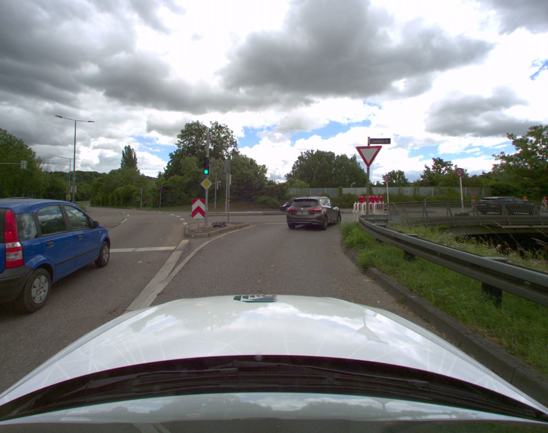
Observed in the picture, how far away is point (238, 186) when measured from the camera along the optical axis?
32.2 metres

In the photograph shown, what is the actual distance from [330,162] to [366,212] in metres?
48.6

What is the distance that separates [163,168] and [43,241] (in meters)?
43.7

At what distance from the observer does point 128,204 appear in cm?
4808

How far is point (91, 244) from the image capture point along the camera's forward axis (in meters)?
4.92

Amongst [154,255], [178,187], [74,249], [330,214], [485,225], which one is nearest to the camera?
[74,249]

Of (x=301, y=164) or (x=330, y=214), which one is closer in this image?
(x=330, y=214)

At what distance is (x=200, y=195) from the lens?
32473 mm

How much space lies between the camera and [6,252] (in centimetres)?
301

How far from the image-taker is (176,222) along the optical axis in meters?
15.2

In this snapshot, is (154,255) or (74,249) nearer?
(74,249)

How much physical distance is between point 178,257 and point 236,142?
36654 millimetres

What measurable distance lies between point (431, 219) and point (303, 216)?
28.3ft

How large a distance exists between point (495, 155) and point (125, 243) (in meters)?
47.0

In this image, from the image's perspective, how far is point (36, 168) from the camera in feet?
147

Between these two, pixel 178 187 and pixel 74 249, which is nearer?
pixel 74 249

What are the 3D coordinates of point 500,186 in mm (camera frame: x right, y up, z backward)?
(27728, 3804, -34961)

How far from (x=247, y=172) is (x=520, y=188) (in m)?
33.2

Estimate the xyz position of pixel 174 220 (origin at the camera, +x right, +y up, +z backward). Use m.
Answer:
(-6.37, -0.28, -16.35)

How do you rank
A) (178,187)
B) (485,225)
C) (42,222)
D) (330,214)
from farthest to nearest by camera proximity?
(178,187)
(485,225)
(330,214)
(42,222)

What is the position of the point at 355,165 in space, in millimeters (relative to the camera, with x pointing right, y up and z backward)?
(15901, 10156, -53149)

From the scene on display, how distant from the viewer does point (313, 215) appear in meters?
11.7

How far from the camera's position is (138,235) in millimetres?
10357
